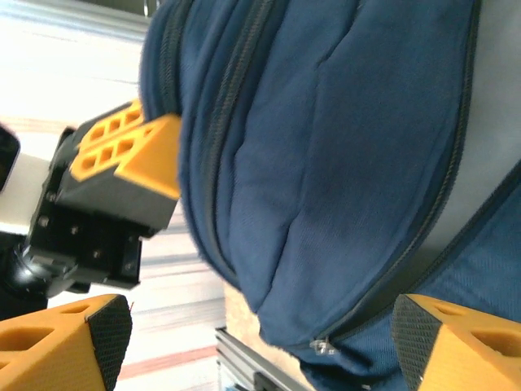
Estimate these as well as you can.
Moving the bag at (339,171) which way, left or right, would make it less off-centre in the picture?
Left
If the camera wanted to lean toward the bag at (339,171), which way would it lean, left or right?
Right
